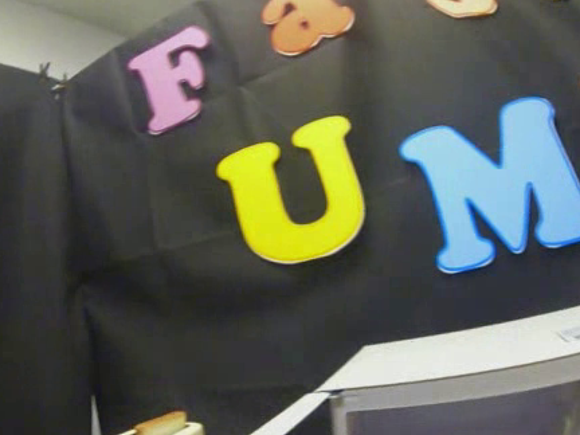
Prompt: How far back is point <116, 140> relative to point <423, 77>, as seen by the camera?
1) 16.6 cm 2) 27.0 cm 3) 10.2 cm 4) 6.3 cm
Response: 2) 27.0 cm

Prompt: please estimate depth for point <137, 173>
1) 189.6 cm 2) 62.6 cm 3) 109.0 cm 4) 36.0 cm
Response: 3) 109.0 cm

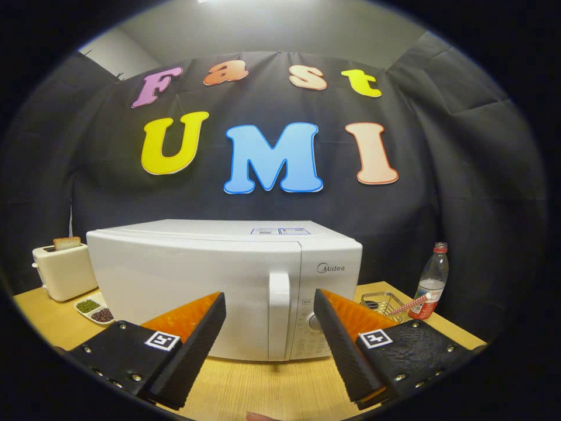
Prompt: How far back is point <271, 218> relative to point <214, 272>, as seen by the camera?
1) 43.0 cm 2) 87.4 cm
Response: 1) 43.0 cm

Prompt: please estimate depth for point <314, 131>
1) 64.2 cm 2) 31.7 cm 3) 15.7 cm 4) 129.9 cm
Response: 1) 64.2 cm

